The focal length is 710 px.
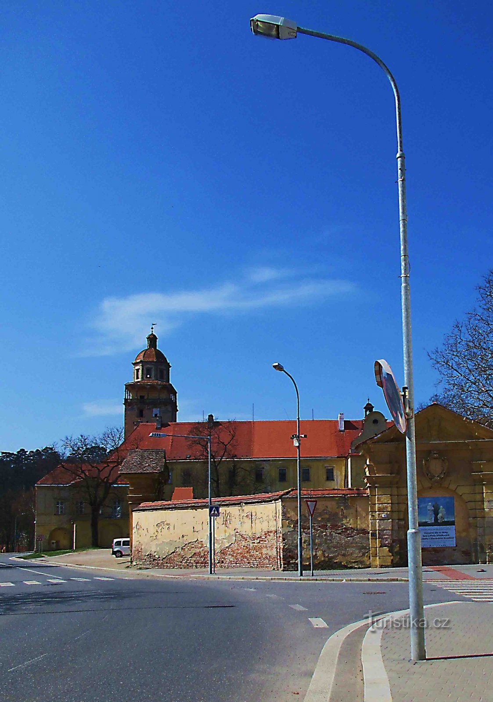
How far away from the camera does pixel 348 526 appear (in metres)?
28.6

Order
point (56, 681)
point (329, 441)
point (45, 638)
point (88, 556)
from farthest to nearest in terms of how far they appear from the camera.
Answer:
point (329, 441), point (88, 556), point (45, 638), point (56, 681)

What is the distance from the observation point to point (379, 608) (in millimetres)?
15289

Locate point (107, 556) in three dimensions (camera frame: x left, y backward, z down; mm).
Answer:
(10658, -54594, 15835)

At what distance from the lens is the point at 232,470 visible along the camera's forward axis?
7481cm

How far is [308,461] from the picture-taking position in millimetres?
75000

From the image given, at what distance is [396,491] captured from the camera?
94.2 ft

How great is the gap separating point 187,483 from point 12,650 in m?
64.3

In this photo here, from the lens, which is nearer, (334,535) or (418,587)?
(418,587)

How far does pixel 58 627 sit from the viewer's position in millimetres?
12984

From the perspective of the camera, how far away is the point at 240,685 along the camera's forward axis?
8.04 metres

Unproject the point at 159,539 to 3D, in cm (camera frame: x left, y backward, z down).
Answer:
(435, -3556, 944)

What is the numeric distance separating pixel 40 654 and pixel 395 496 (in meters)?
20.7

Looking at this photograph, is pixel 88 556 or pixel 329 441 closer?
pixel 88 556

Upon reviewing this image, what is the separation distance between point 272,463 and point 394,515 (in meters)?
47.4

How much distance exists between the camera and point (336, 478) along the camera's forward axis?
7481cm

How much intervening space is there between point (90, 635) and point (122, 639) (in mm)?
800

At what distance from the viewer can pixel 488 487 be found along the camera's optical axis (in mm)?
28391

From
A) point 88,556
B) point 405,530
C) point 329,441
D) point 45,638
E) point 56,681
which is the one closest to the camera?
point 56,681

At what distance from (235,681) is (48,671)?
2.43m

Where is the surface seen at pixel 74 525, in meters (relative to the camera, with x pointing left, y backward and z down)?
(19.27, -79.56, 19.54)

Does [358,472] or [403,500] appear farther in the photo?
[358,472]

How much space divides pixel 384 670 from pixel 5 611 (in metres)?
11.5
